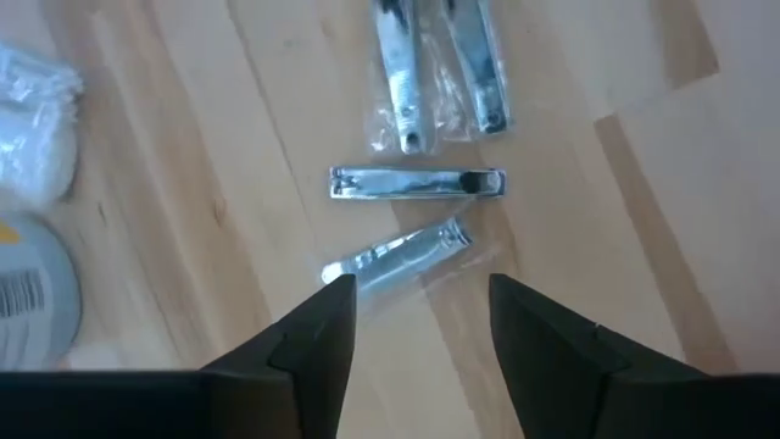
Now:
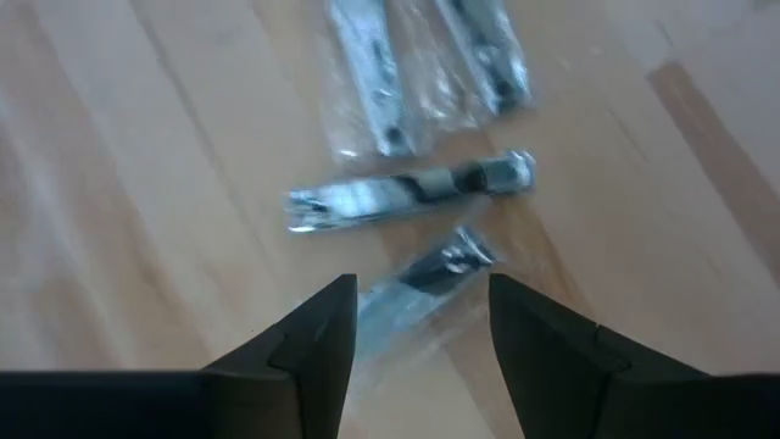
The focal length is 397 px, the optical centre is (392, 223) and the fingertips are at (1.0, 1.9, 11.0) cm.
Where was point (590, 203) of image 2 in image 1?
[543, 211]
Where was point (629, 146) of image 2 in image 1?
[575, 173]
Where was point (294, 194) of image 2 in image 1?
[337, 171]
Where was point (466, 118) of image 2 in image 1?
[464, 134]
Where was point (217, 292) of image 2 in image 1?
[267, 233]
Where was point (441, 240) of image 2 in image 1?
[436, 220]
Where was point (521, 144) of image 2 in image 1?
[501, 160]
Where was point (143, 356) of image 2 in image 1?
[205, 276]
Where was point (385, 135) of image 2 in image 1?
[406, 138]
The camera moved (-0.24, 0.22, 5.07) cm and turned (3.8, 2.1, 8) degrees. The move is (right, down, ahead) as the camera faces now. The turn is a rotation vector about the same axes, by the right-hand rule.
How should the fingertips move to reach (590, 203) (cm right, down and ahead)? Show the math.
Same point in image 1: (543, 211)
Lens distortion: small
Without the rotation = (543, 211) rotated by (-3.8, -2.1, -8) degrees = (525, 218)
Shift in x = 525 - 590 = -65 px
Pixels from centre = 525 - 392 = 133 px
Depth = (focal length × move right - pixels from centre × move ahead) / shift = (397 × (-0.24) - 133 × 5.07) / (-65) = (-95.28 - 674.31) / (-65) = -769.59 / (-65) = 11.8 cm
Right of the camera = (x - centre x) × depth / focal length = (590 - 392) × 11.8 / 397 = 5.9 cm
Down from the camera = (y - centre y) × depth / focal length = (203 - 223) × 11.8 / 397 = -0.6 cm
Offset = (right, down, depth) - fingertips = (5.9, -0.6, 11.8) - (1.0, 1.9, 11.0) = (4.9, -2.5, 0.8) cm
Between the fingers? no
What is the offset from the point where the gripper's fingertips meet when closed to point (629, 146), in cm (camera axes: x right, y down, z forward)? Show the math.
Same point in image 1: (575, 173)
Lens distortion: small
Without the rotation = (575, 173) rotated by (-3.8, -2.1, -8) degrees = (550, 177)
Shift in x = 550 - 629 = -79 px
Pixels from centre = 550 - 392 = 158 px
Depth = (focal length × move right - pixels from centre × move ahead) / shift = (397 × (-0.24) - 158 × 5.07) / (-79) = (-95.28 - 801.06) / (-79) = -896.34 / (-79) = 11.3 cm
Right of the camera = (x - centre x) × depth / focal length = (629 - 392) × 11.3 / 397 = 6.7 cm
Down from the camera = (y - centre y) × depth / focal length = (146 - 223) × 11.3 / 397 = -2.2 cm
Offset = (right, down, depth) - fingertips = (6.7, -2.2, 11.3) - (1.0, 1.9, 11.0) = (5.7, -4.1, 0.3) cm
Between the fingers? no
